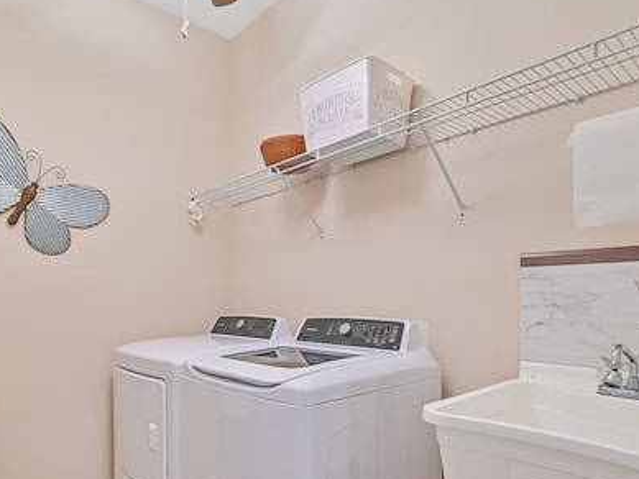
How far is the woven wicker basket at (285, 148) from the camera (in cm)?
191.7
